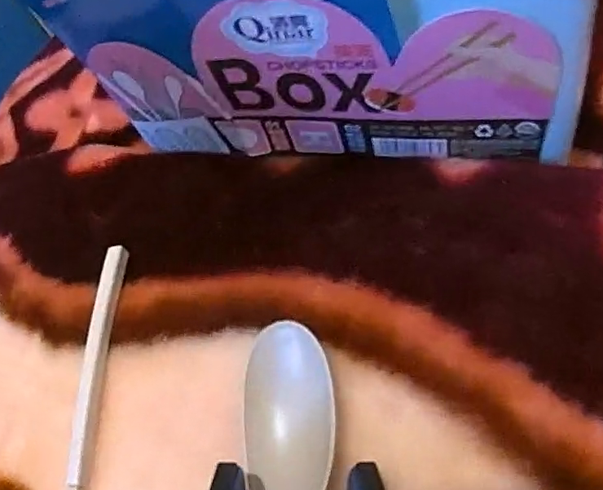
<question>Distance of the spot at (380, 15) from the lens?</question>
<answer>Roughly 12.3 cm.</answer>
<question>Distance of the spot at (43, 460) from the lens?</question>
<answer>Roughly 14.9 cm.</answer>
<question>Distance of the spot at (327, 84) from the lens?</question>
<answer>Roughly 15.2 cm.</answer>
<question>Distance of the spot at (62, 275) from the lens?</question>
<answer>Roughly 19.2 cm.</answer>
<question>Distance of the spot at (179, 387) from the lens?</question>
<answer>Roughly 14.8 cm.</answer>
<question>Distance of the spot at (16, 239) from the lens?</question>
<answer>Roughly 22.1 cm.</answer>
